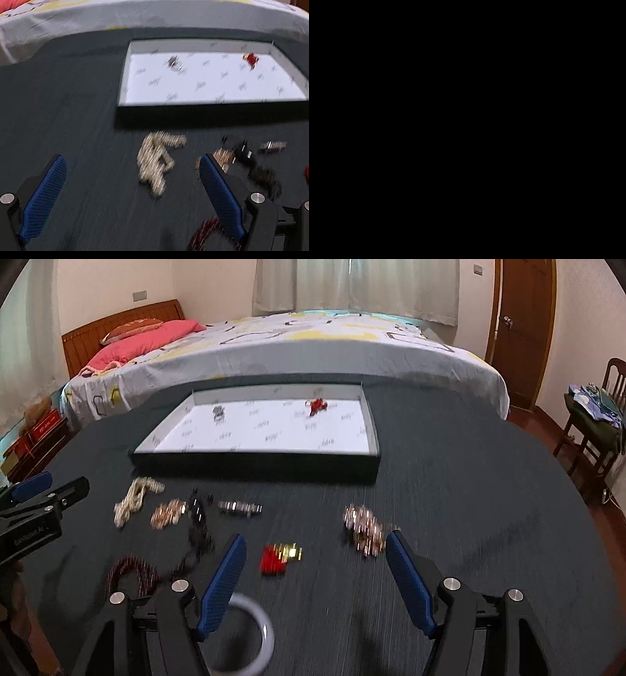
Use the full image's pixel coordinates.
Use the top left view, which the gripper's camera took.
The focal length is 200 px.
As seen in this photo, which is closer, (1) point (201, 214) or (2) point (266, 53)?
(1) point (201, 214)

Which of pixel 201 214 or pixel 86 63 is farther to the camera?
pixel 86 63

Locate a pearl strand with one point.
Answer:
(157, 158)

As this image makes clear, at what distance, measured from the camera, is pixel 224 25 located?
1.800 ft

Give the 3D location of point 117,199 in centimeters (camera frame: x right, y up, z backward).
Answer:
(-3.5, -7.4, -19.0)

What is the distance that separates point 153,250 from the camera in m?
0.154

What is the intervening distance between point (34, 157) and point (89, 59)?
250 mm

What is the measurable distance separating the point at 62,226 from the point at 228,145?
0.203 meters

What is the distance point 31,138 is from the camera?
0.242 m

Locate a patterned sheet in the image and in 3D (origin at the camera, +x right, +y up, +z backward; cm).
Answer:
(149, 4), at (-0.6, 36.7, -54.0)

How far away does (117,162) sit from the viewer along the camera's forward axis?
220mm

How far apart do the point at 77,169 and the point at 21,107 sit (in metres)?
0.175

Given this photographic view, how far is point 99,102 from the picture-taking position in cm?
29.4

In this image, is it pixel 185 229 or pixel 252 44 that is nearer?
pixel 185 229

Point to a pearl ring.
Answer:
[175, 63]

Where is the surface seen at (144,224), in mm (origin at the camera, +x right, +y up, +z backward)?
(-7, -92, -172)

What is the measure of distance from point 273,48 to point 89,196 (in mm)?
454

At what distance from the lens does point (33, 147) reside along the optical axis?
0.231 m

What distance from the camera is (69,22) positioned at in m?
0.574

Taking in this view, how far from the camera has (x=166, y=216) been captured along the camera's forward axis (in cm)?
17.8

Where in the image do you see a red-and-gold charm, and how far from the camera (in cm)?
(251,59), 36.3 cm
